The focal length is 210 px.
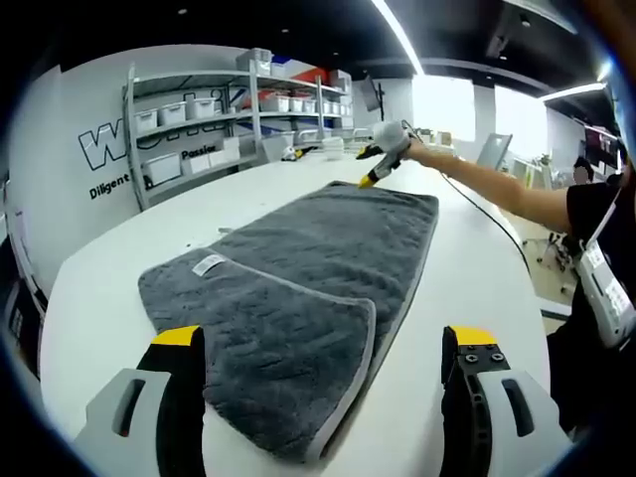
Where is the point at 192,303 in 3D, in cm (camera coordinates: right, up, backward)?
(-15.9, -7.9, -21.4)

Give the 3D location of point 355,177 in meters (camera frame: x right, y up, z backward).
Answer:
(0.118, 0.219, -0.728)

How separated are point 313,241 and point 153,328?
268 millimetres

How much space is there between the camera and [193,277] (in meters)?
0.257

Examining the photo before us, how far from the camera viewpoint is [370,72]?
434.9 centimetres

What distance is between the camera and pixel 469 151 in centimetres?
419.6

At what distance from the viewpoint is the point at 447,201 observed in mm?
484

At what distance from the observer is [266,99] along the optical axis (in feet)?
8.529

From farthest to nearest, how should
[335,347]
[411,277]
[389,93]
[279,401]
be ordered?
[389,93]
[411,277]
[335,347]
[279,401]

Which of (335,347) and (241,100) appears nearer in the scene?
(335,347)

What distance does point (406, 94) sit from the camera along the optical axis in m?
4.386

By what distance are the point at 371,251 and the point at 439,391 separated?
0.684 feet

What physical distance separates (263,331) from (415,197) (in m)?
0.452

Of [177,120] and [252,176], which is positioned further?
[177,120]

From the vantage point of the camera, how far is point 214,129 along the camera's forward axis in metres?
2.368

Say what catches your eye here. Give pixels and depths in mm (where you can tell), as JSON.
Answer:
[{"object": "white table", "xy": [100, 307]}, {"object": "small white label", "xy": [210, 263], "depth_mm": 286}]

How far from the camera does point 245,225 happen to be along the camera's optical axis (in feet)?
1.376

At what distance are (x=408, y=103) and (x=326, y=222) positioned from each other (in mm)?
5905
